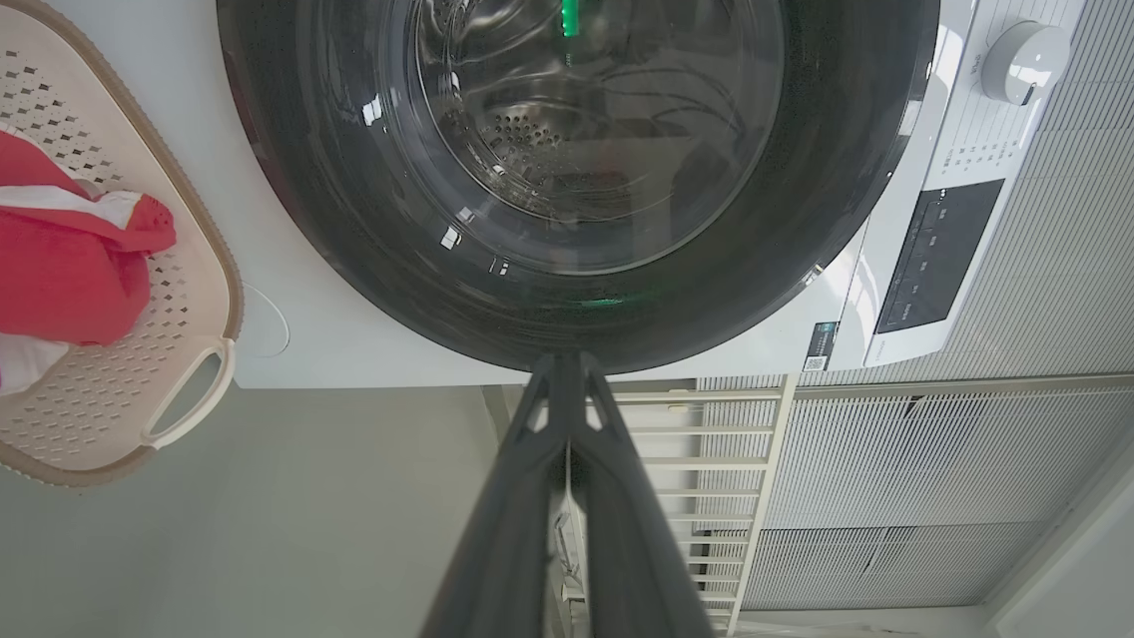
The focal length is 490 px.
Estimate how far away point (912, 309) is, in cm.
47.1
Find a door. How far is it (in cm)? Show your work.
Pixel: (325, 189)
Endpoints: (258, 155), (898, 155)
Span in pixels = 898 - 258 = 640 px
True span ≈ 46.9 cm
Distance = focal length * true span / span in pixels = 490 * 46.9 / 640 = 35.9 cm
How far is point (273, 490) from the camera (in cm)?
66.8
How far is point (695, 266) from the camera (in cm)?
41.5
